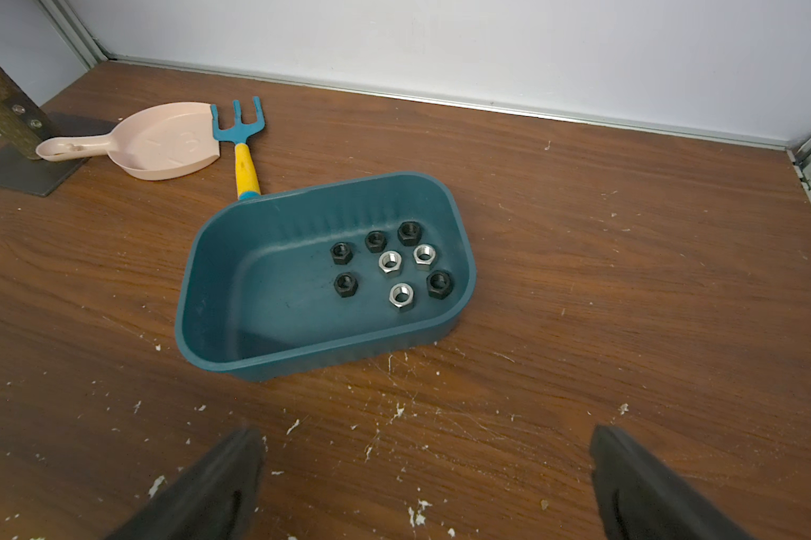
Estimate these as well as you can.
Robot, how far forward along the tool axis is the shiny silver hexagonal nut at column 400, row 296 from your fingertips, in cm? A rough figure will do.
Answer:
Approximately 25 centimetres.
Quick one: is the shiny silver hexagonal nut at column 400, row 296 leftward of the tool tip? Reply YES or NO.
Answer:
YES.
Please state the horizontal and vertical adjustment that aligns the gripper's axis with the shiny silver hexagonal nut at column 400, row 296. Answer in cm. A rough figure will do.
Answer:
2 centimetres to the left and 12 centimetres down.
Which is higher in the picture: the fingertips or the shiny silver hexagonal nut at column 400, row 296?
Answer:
The shiny silver hexagonal nut at column 400, row 296.
